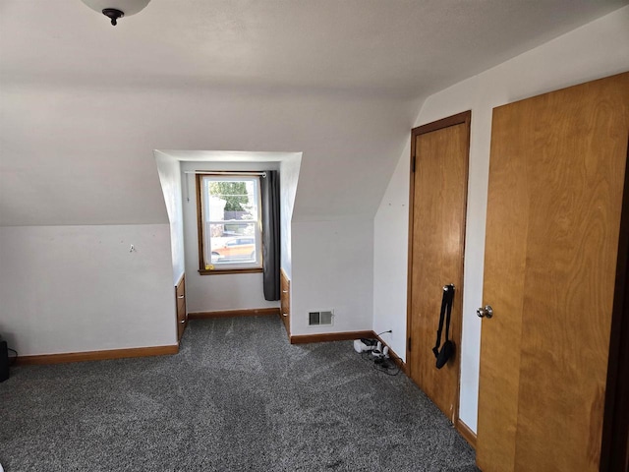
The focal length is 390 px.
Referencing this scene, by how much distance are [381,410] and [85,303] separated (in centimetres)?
275

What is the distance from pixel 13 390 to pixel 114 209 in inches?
62.2

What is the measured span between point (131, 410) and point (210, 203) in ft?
8.16

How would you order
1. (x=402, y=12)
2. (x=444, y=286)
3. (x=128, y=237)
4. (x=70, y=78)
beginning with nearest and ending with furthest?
(x=402, y=12), (x=70, y=78), (x=444, y=286), (x=128, y=237)

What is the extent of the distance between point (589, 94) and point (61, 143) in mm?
3091

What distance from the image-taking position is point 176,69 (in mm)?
2010

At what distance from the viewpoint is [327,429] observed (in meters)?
2.47

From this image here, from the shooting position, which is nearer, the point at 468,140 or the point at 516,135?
the point at 516,135

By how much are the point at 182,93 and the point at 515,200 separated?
6.63 ft

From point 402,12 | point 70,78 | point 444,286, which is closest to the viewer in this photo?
point 402,12

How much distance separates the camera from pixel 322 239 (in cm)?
379

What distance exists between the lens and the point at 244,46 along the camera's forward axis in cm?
172

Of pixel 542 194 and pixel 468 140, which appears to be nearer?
pixel 542 194

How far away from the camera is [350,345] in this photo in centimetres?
380

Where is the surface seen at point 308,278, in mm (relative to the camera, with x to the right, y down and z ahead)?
(-63, 422, 3816)

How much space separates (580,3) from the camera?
135 centimetres

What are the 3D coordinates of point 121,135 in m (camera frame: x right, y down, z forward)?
(-1.37, -0.71, 2.74)

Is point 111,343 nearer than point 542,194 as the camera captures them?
No

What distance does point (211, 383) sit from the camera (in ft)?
10.0

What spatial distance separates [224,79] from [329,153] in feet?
3.74

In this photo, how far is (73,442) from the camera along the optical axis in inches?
93.0

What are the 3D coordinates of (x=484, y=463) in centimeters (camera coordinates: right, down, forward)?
(91, 122, 207)

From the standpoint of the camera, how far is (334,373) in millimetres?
3223
